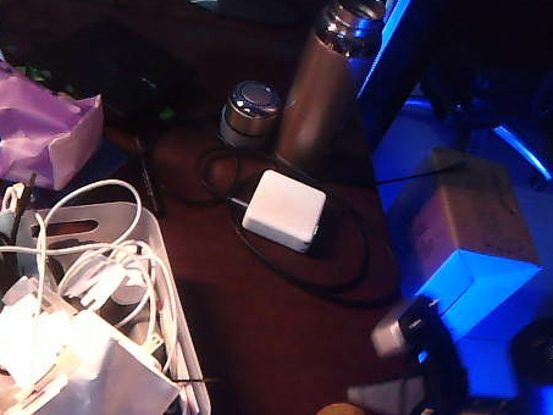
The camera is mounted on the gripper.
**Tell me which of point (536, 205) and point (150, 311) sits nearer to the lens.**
Point (150, 311).

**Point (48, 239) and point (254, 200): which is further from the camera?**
Point (254, 200).

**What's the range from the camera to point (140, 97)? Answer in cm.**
66.0cm.

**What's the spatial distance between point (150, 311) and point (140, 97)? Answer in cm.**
29.0cm.

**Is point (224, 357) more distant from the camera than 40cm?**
Yes.

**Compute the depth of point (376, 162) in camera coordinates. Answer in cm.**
198.8cm.

